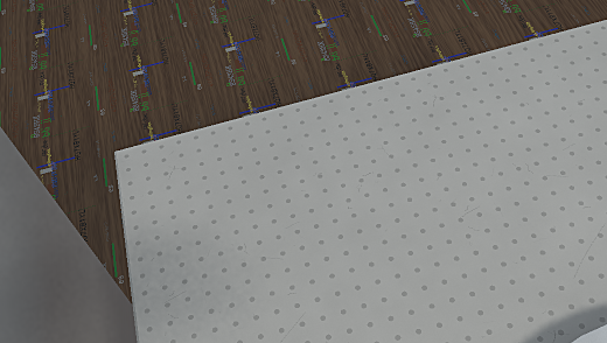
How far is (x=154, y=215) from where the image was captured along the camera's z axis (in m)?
0.506

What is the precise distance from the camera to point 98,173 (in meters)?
1.472

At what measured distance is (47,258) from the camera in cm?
53.2

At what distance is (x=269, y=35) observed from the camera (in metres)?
1.661

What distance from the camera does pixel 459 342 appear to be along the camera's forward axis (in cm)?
41.9

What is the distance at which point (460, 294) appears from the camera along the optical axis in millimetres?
438

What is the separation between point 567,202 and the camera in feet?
1.537

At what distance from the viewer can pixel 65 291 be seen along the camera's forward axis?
552 millimetres

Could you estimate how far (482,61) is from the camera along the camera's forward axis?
55.7 centimetres
